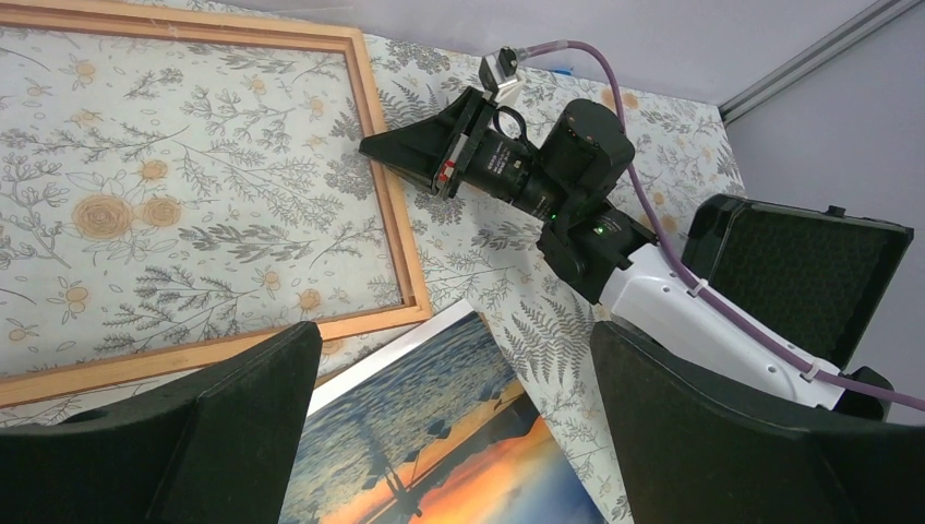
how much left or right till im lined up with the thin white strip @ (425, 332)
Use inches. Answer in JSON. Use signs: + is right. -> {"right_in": -1.4}
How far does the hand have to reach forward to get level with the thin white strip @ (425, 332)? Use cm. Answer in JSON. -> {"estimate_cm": 16.3}
